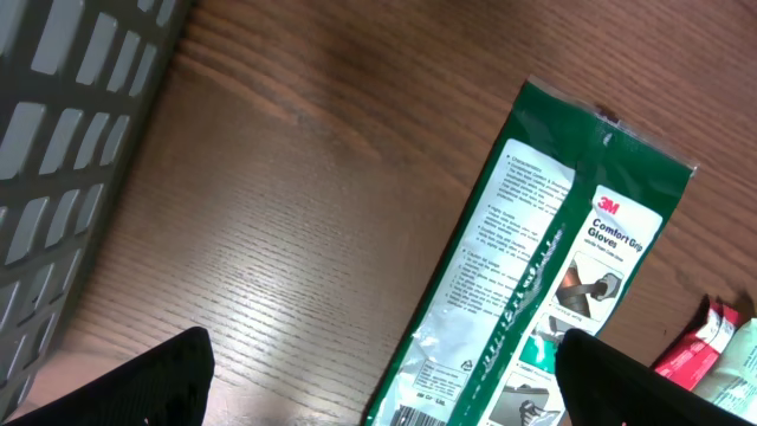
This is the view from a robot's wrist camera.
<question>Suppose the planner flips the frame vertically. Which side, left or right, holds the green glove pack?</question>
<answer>Right</answer>
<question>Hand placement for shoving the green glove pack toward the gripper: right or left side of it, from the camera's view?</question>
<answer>Right</answer>
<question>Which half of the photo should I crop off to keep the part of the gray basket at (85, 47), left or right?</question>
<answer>Right</answer>
